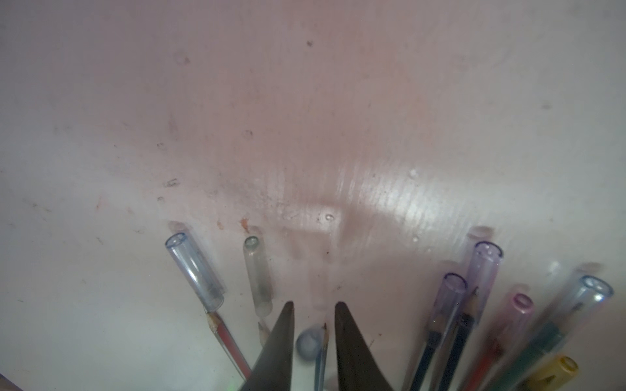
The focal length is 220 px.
Measured in 3D, the distance from the spot at 331,316 to the spot at 303,280 is 1.3 inches.
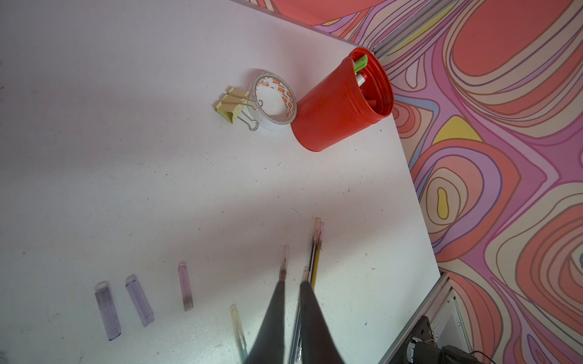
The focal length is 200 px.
Measured in 3D, the distance from the spot at 202,240 to the spot at 76,39 is 10.4 inches.
